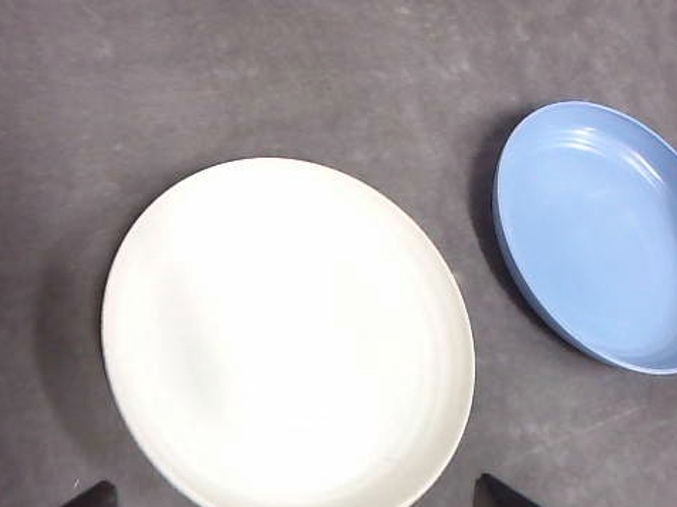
In the gripper's forward direction, the gap from the tips to the blue plate @ [616, 235] measures 360 millimeters.
Projected onto the approach axis, the distance from the fingertips to the white plate @ [289, 347] comes to 222 millimeters.
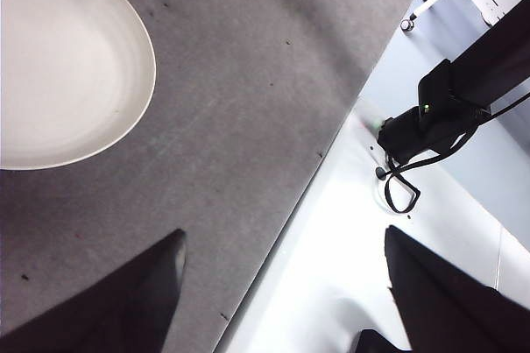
In the gripper's forward direction, the gap from the tips to the white plate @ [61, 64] measures 238 millimeters.
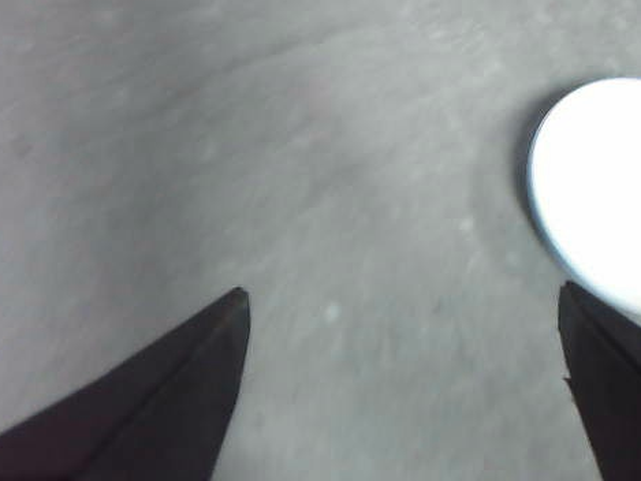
In the gripper's forward direction, the gap from the tips to the blue plate @ [536, 191] measures 342 millimeters.
